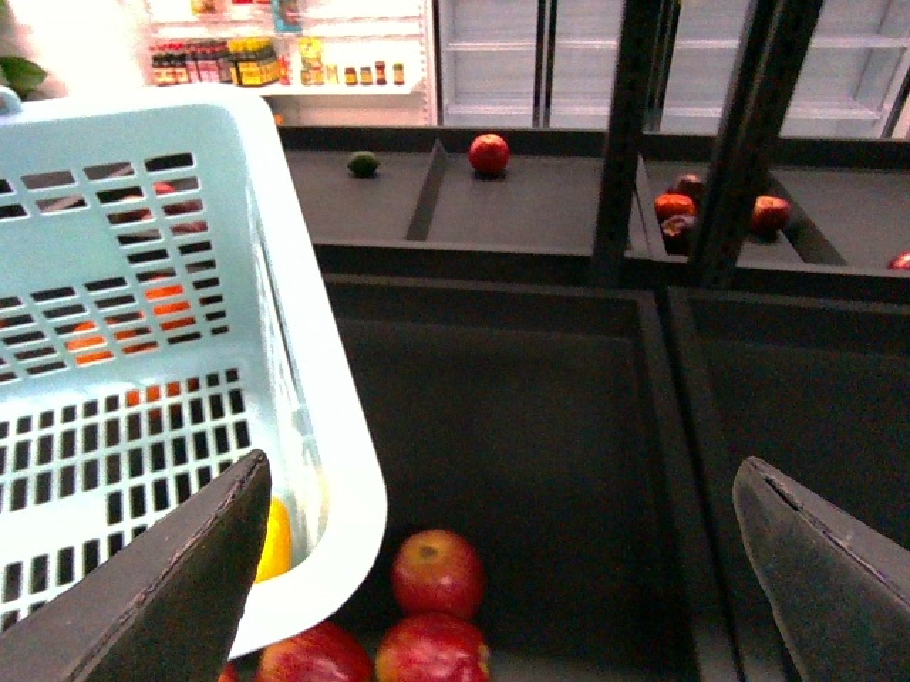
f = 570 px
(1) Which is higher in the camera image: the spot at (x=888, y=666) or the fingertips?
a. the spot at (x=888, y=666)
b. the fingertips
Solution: b. the fingertips
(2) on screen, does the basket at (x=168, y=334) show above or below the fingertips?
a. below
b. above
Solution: b. above
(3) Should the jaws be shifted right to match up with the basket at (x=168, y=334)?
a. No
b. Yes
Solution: a. No
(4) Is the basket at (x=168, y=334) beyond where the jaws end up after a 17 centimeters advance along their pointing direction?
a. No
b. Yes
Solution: b. Yes
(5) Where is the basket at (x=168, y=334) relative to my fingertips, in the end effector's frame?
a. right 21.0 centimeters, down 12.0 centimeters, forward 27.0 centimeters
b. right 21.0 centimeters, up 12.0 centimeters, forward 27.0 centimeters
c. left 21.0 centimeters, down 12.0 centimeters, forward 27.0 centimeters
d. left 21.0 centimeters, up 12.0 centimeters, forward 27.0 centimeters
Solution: c. left 21.0 centimeters, down 12.0 centimeters, forward 27.0 centimeters
